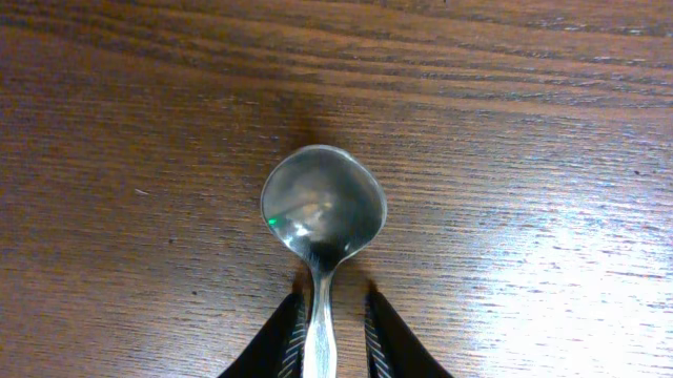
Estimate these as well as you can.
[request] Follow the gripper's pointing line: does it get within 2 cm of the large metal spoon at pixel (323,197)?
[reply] no
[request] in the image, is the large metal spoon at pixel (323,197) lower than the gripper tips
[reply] no
